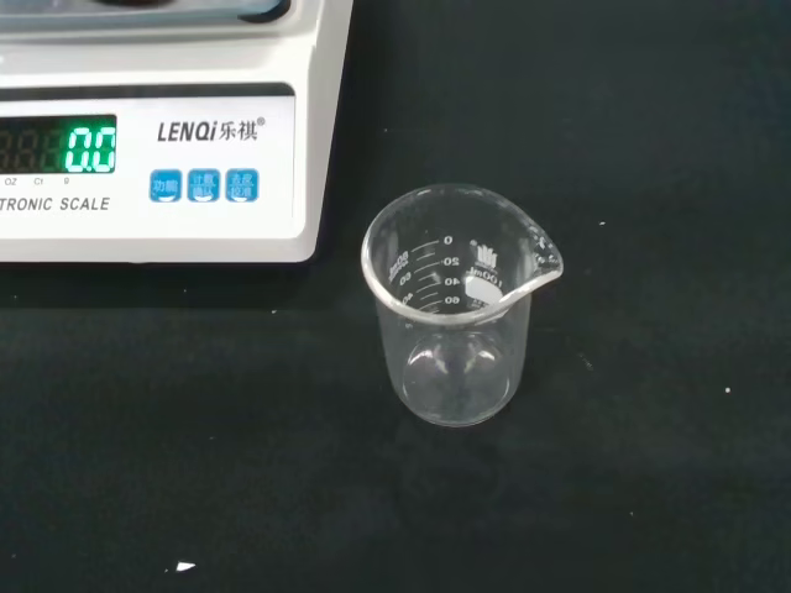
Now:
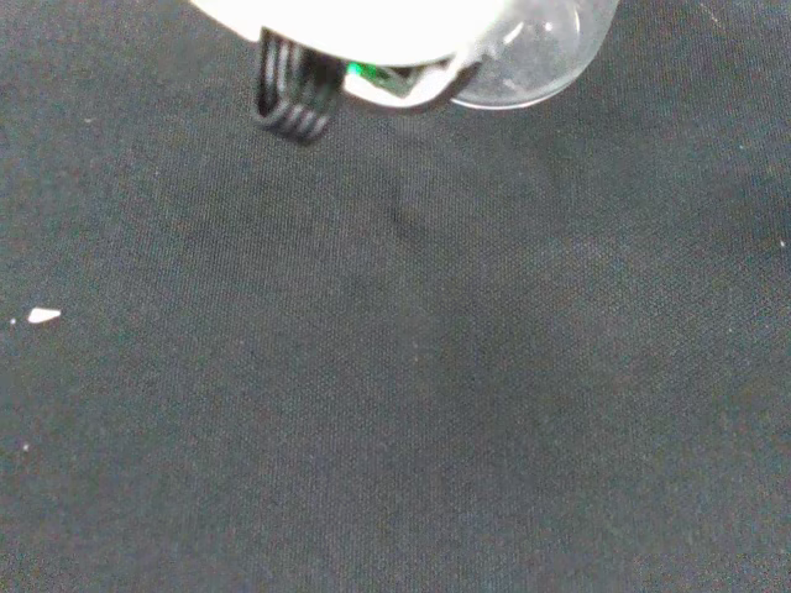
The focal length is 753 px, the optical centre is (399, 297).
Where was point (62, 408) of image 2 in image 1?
out of view
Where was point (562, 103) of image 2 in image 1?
[499, 423]
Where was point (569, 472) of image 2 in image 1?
out of view
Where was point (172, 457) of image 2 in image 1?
out of view
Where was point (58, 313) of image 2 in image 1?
[194, 564]
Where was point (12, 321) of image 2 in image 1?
[166, 570]
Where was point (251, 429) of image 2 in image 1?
out of view
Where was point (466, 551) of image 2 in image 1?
out of view
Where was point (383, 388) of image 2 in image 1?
out of view
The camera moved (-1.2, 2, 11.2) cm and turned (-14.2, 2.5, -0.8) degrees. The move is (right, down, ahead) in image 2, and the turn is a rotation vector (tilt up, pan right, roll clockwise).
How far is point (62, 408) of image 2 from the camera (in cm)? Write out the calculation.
Same point in image 1: out of view, so can't triangulate
Depth by eye: about 14.6 cm
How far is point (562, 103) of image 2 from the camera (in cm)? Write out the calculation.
Same point in image 1: (499, 423)
Lens distortion: small
Corrected for the turn = (499, 423) rotated by (14.2, -2.5, 0.8) degrees = (464, 236)
Parallax in y = 236 - 103 = 133 px
Pixels from centre = 236 - 297 = -61 px
Depth = (focal length * move down - pixels from centre * move ahead) / parallax = (753 * 2 - (-61) * 11.2) / 133 = (1506 - (-683.2)) / 133 = 2189.2 / 133 = 16.5 cm
